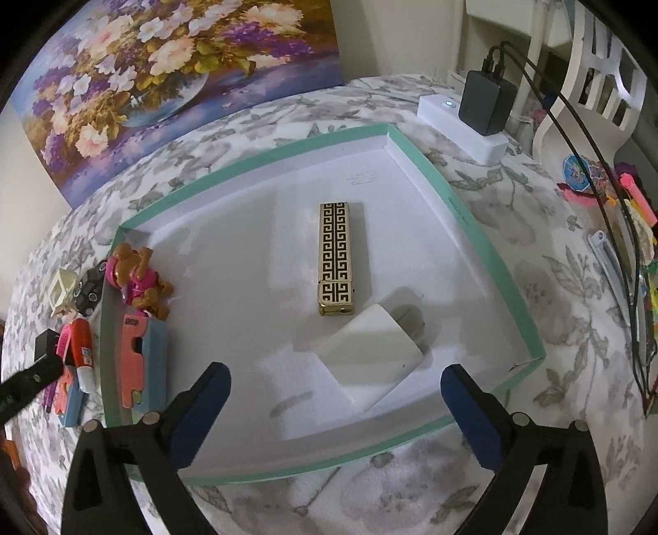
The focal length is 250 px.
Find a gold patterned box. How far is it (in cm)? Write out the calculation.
Location: (335, 259)
Endpoints: (318, 259), (351, 259)
Size in the image = 351 - 318 = 33 px
True size: about 2.0 cm
Distance = focal length * true size / size in the image = 250 * 2.0 / 33 = 15.2 cm
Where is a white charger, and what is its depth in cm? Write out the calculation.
Location: (370, 358)
Endpoints: (337, 382), (404, 330)
Size in the image = sqrt((404 - 337)^2 + (382 - 330)^2) = 85 px
True size: about 4.2 cm
Distance = focal length * true size / size in the image = 250 * 4.2 / 85 = 12.4 cm
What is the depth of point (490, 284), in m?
0.148
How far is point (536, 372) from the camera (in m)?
0.129
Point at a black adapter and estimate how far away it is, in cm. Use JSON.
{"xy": [485, 103], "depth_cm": 16.0}
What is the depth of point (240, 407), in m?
0.140
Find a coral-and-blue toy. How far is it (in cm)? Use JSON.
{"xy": [140, 362], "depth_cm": 12.9}
